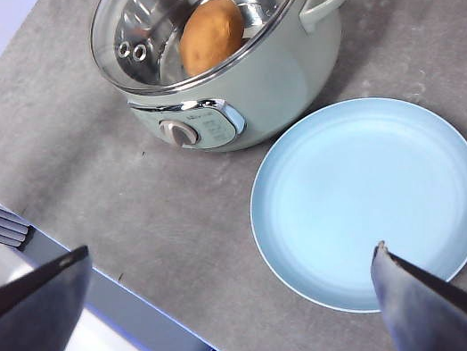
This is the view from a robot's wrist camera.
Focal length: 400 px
> lateral/vertical alignment correction for the potato
Reply in plain English.
2.1 centimetres to the left and 5.8 centimetres up, then it's aligned.
> L/R offset to the plate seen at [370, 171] from the tips? Tell me briefly.
13.1 centimetres to the right.
> Estimate how far the lid seen at [138, 26] sits to the left or right of the gripper tips. Tell me briefly.
Best guess: 10.8 centimetres to the left.
> in gripper-cam coordinates, is the lid seen at [138, 26] an up move or a down move? Tell me briefly.
Up, toward the lid seen at [138, 26].
> From the fingertips, how far forward (along the gripper axis) is the lid seen at [138, 26]? Tell me briefly.
Around 38.1 centimetres to go.
